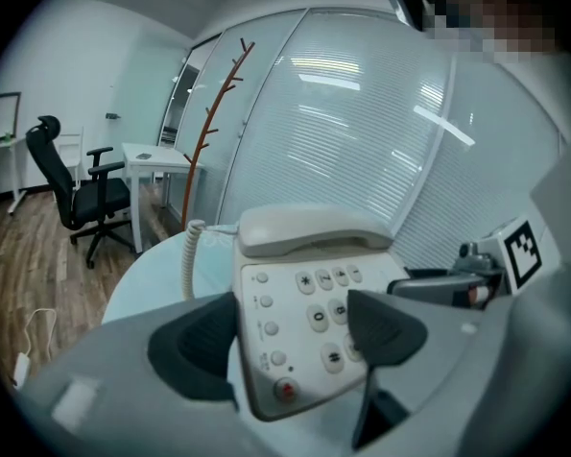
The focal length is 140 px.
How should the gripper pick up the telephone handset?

Grip it gently around the middle and lift without straining the cord.

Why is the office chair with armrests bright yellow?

It isn't yellow; it's black.

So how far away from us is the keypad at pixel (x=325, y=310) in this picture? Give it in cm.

8.8 centimeters

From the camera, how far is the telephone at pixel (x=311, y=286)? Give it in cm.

9.6 centimeters

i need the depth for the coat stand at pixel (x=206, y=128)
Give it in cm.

74.5 centimeters

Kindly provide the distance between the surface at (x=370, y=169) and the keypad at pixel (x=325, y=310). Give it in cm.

74.1 centimeters

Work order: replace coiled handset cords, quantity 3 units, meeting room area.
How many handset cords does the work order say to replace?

3 units

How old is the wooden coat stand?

The photo doesn't show how old the coat stand is.

